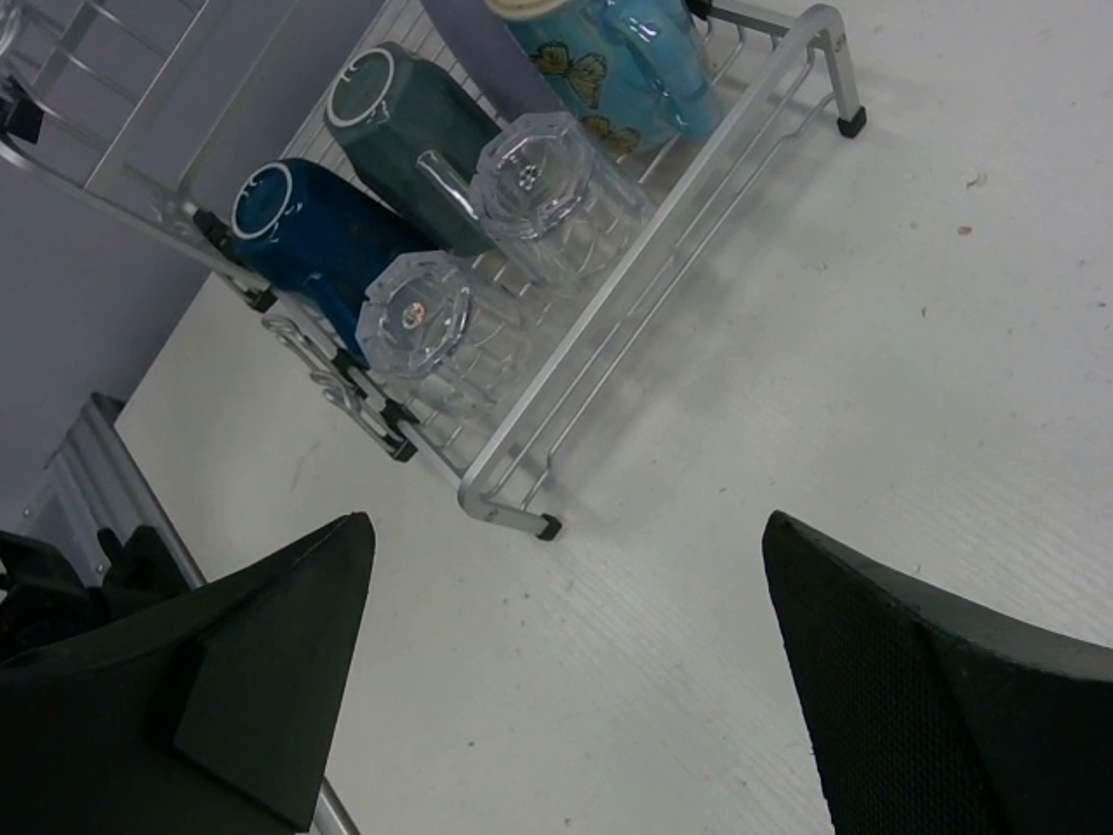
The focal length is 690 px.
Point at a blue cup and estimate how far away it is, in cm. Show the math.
Pixel: (310, 233)
Endpoints: (288, 289), (358, 190)
Size in pixels = √((358 − 288)² + (289 − 190)²) = 121 px
True size ≈ 6.9 cm
Depth = focal length × true size ÷ size in pixels = 690 × 6.9 ÷ 121 = 39.3 cm
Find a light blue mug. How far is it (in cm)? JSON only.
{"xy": [623, 61], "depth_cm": 33.2}
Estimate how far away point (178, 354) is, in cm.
65.7
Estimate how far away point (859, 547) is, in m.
0.333
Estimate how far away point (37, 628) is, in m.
0.433
